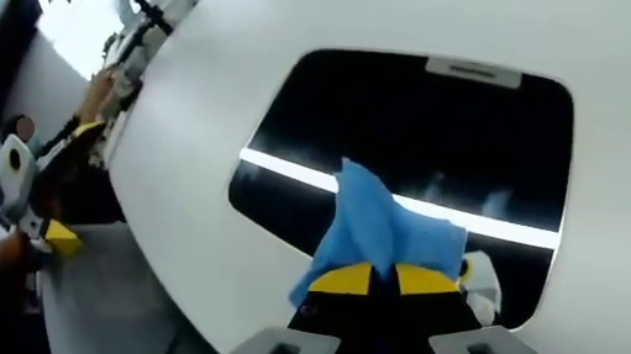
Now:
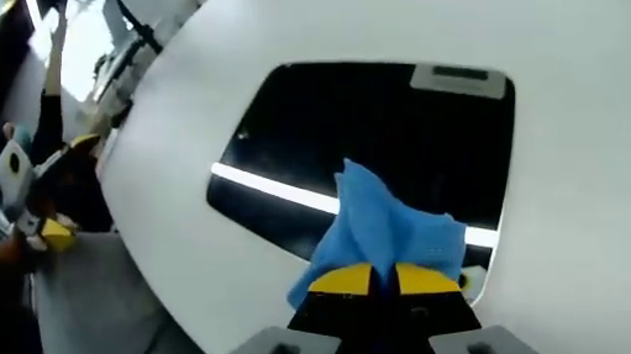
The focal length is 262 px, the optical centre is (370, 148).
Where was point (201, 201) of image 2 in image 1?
[220, 199]
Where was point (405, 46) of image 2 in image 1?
[446, 38]
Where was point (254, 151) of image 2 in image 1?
[283, 145]
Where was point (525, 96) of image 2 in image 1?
[570, 105]
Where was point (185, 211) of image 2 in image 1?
[202, 207]
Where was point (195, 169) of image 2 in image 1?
[212, 162]
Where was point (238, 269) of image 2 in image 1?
[264, 275]
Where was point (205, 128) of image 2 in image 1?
[222, 117]
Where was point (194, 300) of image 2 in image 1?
[213, 303]
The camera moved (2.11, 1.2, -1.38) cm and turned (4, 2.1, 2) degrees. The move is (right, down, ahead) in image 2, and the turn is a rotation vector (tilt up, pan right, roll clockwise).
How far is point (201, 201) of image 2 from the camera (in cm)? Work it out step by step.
Match in image 1: (220, 199)
Lens distortion: too large to triangulate
Depth ≈ 20.5 cm
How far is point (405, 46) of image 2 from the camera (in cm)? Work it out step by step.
Match in image 1: (446, 38)
Lens distortion: too large to triangulate
Depth ≈ 21.7 cm
